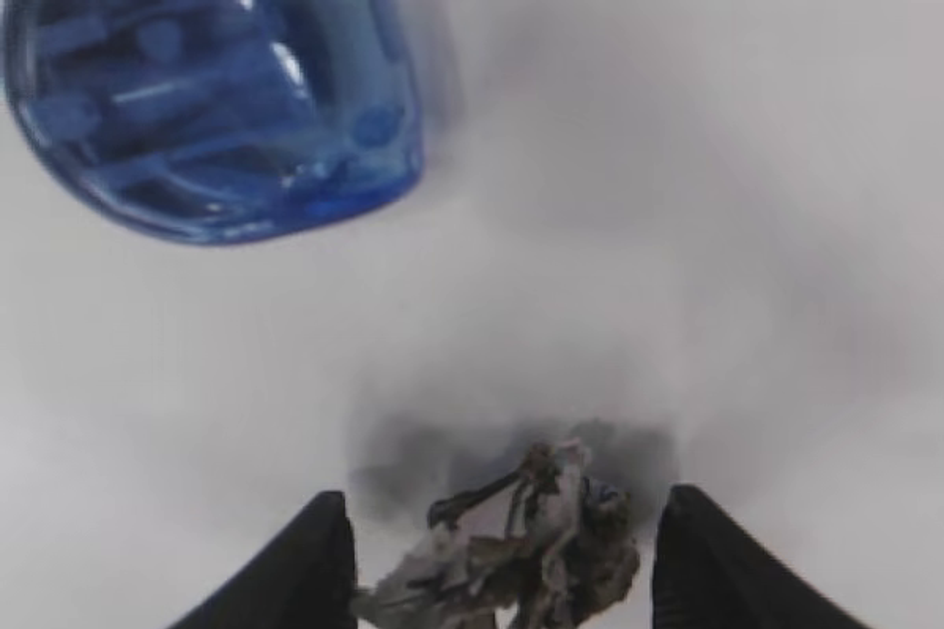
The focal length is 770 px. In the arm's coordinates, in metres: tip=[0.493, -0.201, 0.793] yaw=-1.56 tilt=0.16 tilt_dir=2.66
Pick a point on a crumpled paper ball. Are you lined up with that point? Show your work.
Crumpled paper ball: pixel (505, 584)
Where the gripper would land: (501, 511)
Error right in the image: about 0.001 m
Error up in the image: about 0.000 m
Image right, in the arm's axes = (cos(yaw), sin(yaw)) = (cos(-1.56), sin(-1.56)) = (0.011, -1.000)
Image up, in the arm's axes = (-sin(yaw), cos(yaw)) = (1.000, 0.011)
Move = error right * image right + error up * image up = 0.001 * (0.011, -1.000) + 0.000 * (1.000, 0.011) = (0.000, -0.001) m
Target = tip + move = (0.493, -0.201) + (0.000, -0.001) = (0.493, -0.202) m
Length of the move = sqrt(0.000^2 + (-0.001)^2) = 0.001 m
Lined up (within 0.02 m)? 0.001 < 0.02, so yes
